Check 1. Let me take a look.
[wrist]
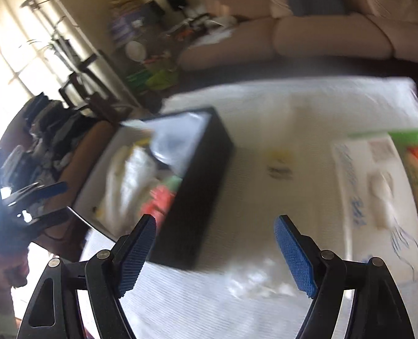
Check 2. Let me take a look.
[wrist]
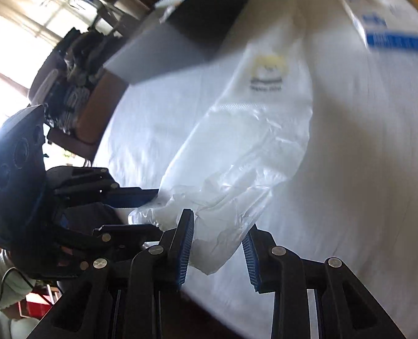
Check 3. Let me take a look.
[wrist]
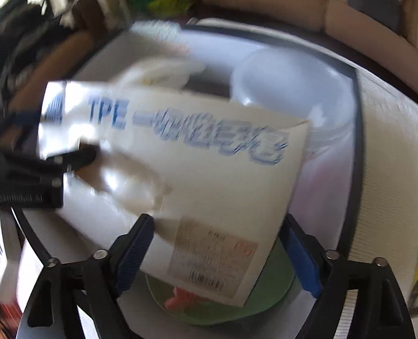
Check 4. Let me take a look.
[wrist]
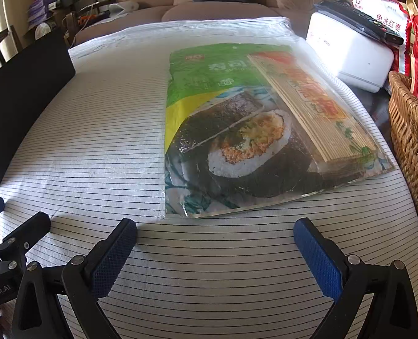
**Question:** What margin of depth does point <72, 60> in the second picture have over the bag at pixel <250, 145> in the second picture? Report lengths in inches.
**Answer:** It's 26.4 inches deeper.

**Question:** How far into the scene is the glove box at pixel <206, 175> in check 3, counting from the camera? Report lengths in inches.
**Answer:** Close to 4.1 inches.

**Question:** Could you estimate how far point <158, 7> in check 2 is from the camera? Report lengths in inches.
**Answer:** About 17.7 inches from the camera.

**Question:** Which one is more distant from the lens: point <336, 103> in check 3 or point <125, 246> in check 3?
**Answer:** Farther: point <336, 103> in check 3

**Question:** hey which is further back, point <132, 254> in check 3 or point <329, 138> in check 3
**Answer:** The farther one is point <329, 138> in check 3.

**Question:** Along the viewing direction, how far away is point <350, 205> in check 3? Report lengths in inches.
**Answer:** Roughly 3.7 inches from the viewpoint.

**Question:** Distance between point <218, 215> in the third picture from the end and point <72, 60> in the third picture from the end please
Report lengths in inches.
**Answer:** I get 53.7 inches.

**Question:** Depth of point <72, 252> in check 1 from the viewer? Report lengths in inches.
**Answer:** The camera is 29.6 inches from point <72, 252> in check 1.

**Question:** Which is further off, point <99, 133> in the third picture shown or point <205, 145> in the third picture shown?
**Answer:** The farther one is point <99, 133> in the third picture shown.

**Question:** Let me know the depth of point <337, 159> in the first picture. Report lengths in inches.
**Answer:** About 10.2 inches from the camera.

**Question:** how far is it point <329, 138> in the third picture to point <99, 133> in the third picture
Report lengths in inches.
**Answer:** About 7.1 inches.

